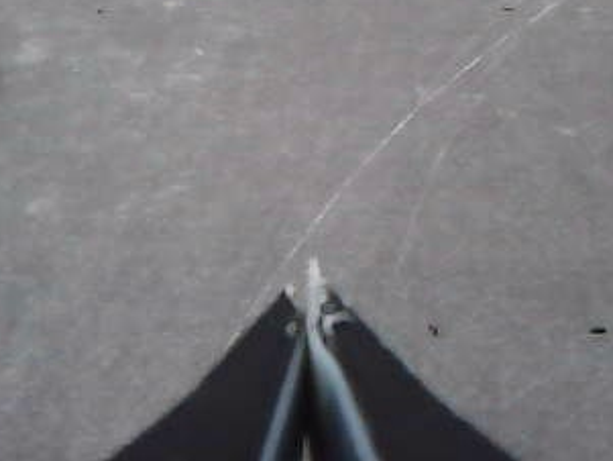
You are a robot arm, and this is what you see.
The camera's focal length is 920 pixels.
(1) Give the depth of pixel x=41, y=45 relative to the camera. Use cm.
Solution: 47.3 cm.
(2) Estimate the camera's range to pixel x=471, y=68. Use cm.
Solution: 44.0 cm.
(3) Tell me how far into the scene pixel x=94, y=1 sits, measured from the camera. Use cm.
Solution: 51.6 cm.
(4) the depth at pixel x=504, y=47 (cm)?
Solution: 45.6 cm.
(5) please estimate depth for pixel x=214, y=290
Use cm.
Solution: 32.2 cm.
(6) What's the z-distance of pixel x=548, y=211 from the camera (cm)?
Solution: 35.0 cm.
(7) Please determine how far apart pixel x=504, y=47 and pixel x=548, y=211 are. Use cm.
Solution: 13.6 cm.
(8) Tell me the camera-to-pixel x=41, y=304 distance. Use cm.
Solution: 31.8 cm.
